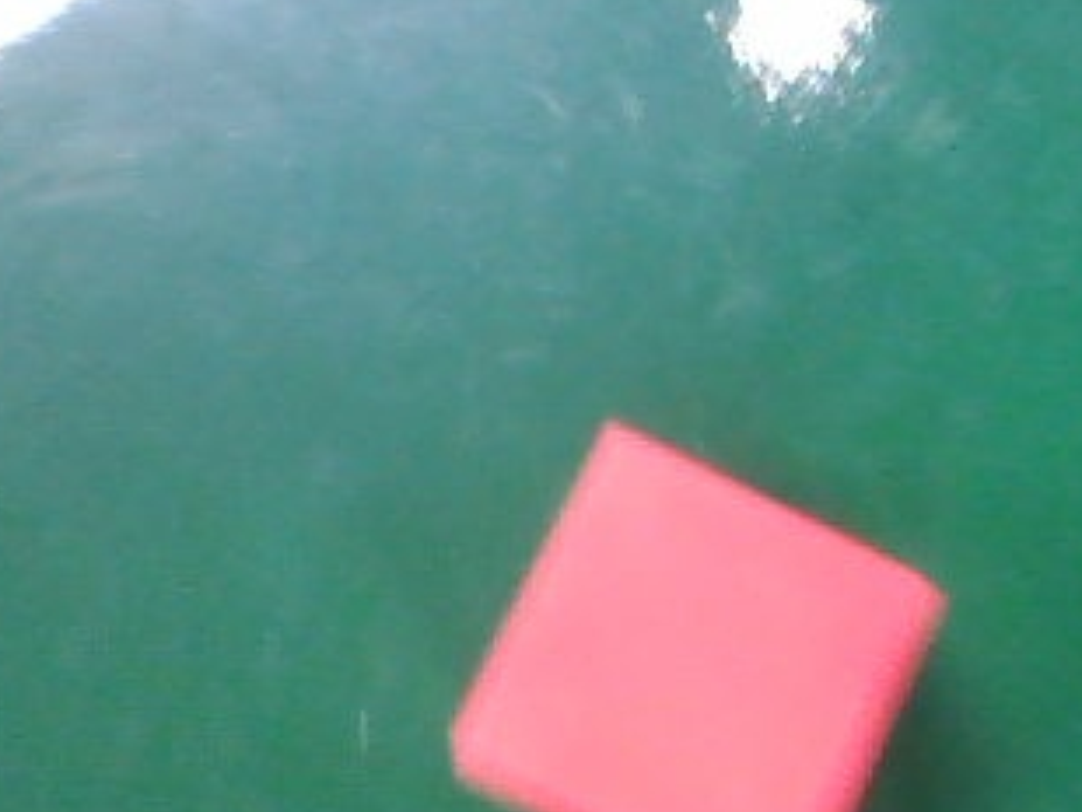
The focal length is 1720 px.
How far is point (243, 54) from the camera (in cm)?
21.4
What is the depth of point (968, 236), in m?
0.209
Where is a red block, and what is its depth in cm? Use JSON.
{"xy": [702, 677], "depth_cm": 17.1}
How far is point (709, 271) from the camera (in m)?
0.209
